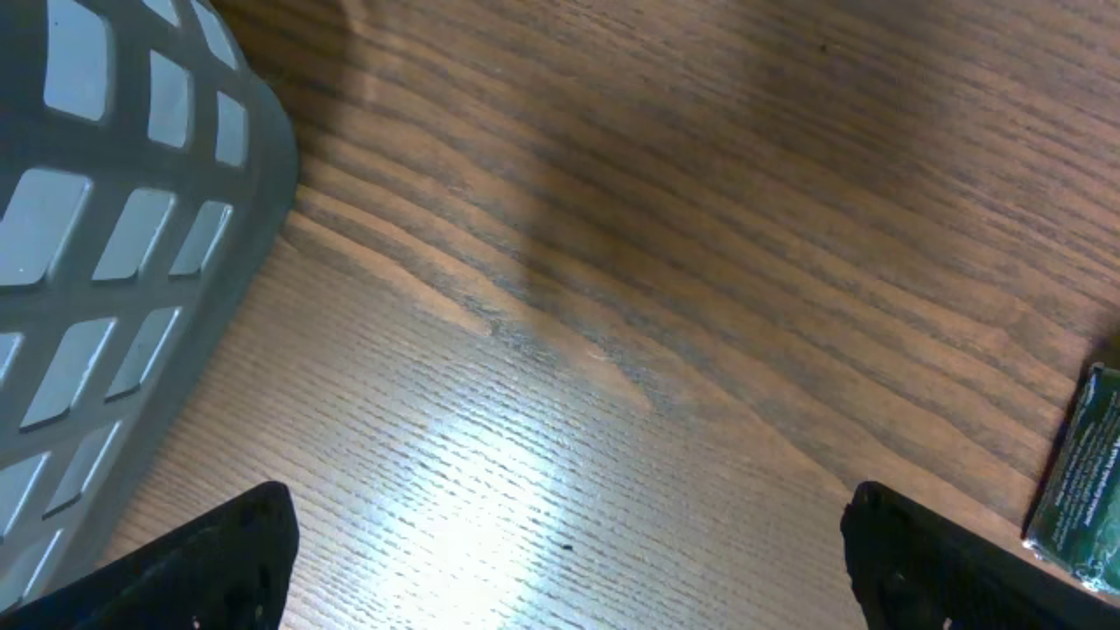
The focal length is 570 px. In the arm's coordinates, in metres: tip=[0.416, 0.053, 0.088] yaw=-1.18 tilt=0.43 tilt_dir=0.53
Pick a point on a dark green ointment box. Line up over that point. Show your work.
Dark green ointment box: pixel (1075, 524)
Going straight down, the gripper lands at: (580, 407)
Gap right in the picture ≈ 0.152 m
Gap up in the picture ≈ -0.029 m
Picture right, in the arm's axes = (cos(yaw), sin(yaw)) = (cos(-1.18), sin(-1.18)) = (0.381, -0.925)
Picture up, in the arm's axes = (-sin(yaw), cos(yaw)) = (0.925, 0.381)
Move = gap right × picture right + gap up × picture up = 0.152 × (0.381, -0.925) + (-0.029) × (0.925, 0.381) = (0.031, -0.152) m
Goal = tip + move = (0.416, 0.053) + (0.031, -0.152) = (0.447, -0.099) m
Length of the move = √(0.031² + (-0.152)²) = 0.155 m
Lined up already (within 0.02 m)? 0.155 ≥ 0.02, so no
